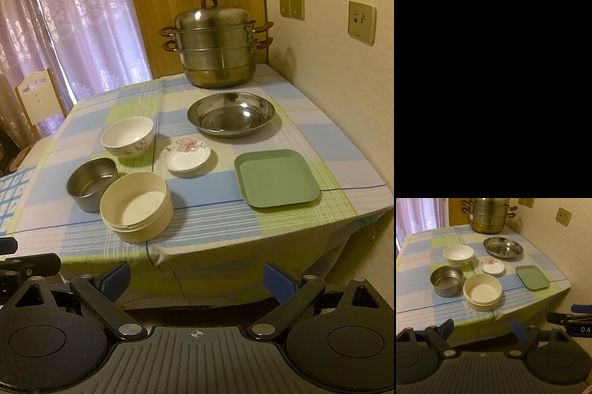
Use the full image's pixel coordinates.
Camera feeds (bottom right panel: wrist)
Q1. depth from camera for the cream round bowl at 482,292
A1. 38.5 cm.

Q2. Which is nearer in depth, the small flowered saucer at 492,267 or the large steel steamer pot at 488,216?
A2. The small flowered saucer.

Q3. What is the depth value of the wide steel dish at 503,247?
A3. 59.7 cm.

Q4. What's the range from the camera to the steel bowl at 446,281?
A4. 38.9 cm.

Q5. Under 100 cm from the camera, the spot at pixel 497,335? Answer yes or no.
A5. Yes.

